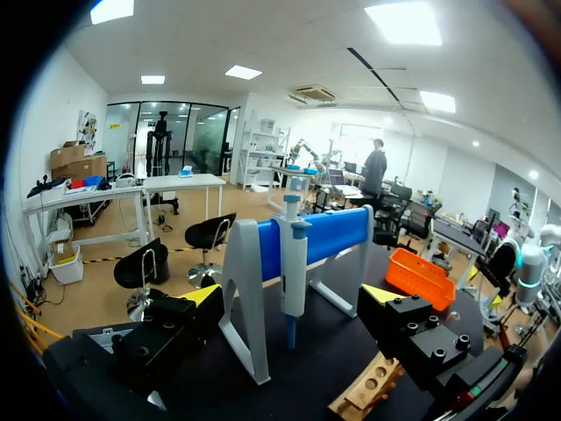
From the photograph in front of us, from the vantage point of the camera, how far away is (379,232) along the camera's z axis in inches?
67.16

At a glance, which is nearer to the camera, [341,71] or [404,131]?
[341,71]

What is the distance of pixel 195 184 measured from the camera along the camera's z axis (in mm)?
1458

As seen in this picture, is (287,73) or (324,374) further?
(287,73)

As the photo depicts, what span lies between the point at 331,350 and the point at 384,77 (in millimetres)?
3206

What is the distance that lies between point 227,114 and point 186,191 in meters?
3.02

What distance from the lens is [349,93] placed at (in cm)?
306.3

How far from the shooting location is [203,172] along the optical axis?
17.357 feet

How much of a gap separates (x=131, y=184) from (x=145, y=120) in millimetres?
4354

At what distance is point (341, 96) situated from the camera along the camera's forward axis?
3.39 metres

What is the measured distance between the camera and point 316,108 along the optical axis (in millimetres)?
4359

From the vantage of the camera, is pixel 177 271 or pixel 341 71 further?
pixel 341 71

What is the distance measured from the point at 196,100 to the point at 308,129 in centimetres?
360.3

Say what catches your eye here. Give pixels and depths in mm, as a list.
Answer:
- hanging pipette [292,262]: 196 mm

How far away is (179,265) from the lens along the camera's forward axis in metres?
1.52

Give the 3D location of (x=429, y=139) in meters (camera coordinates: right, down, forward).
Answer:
(3.755, -2.159, 3.637)

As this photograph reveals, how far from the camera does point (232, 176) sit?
4.78m

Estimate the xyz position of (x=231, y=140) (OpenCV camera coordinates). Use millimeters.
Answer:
(-1851, -2529, 5375)
